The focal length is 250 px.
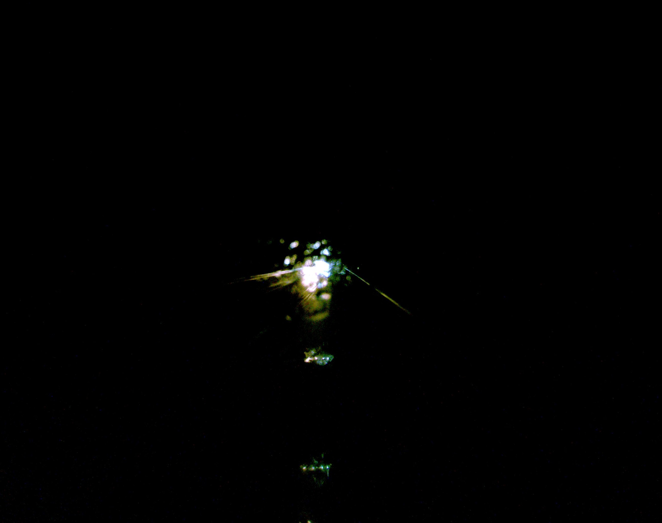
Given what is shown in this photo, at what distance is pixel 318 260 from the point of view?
118ft

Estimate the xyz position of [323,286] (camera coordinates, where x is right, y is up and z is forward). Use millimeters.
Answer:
(-785, -1667, 15781)

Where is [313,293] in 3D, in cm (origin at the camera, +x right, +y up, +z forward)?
(-111, -166, 1256)

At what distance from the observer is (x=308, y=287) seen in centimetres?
1517

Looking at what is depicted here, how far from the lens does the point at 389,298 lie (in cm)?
1024

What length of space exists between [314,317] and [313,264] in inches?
1142

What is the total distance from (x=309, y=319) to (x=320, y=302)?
2504 millimetres

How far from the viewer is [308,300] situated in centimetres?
1002

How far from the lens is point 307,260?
35.7 meters

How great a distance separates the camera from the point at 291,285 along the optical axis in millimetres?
16207

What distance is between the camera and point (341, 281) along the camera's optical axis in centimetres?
1916

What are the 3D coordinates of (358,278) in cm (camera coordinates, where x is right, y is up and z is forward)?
(205, -168, 2262)

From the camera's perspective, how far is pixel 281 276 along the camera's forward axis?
84.1 ft

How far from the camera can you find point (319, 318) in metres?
6.80
